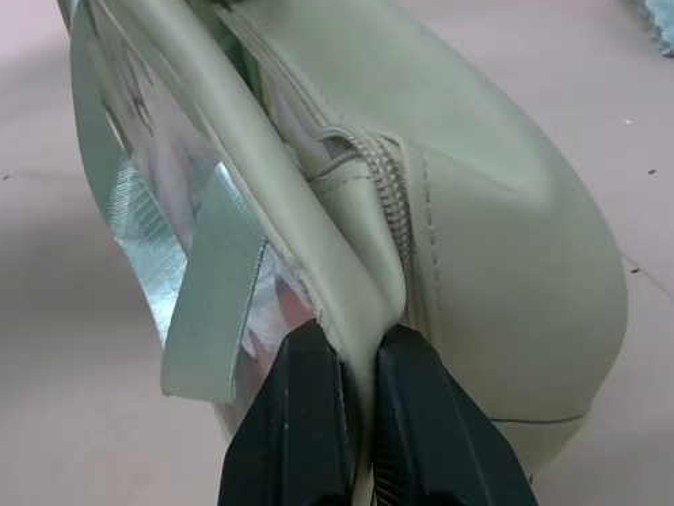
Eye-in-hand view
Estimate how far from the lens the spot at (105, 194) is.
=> Around 20.5 centimetres.
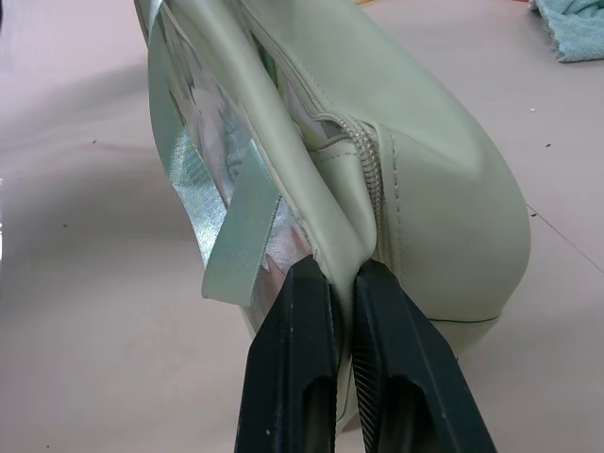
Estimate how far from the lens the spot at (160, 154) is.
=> Around 21.2 centimetres.
